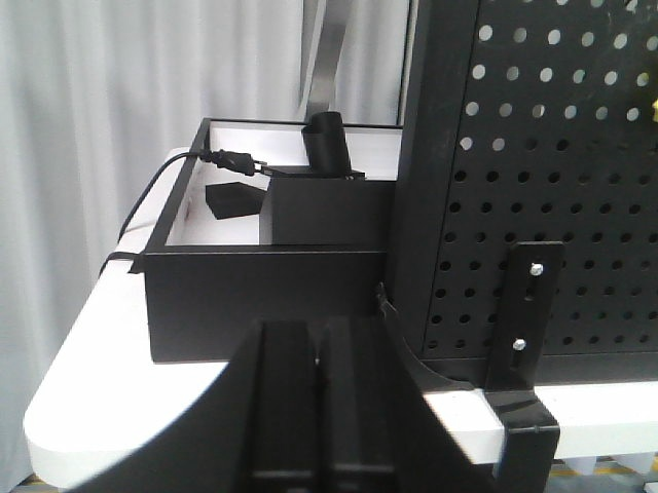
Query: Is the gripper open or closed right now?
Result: The gripper looks closed or nearly closed.
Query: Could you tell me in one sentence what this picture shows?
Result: A white table holds a black open box with a dark block-shaped item and a cable in it, next to a black perforated panel held up by a bracket, with blurry dark gripper fingers in the foreground.
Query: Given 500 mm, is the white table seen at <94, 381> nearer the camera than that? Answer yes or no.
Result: yes
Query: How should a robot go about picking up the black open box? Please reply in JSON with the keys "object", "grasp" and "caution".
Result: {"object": "black open box", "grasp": "pinch the upper edge of a side wall and lift slowly, keeping it level", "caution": "avoid snagging the cable that hangs over the side, and keep clear of the perforated panel"}
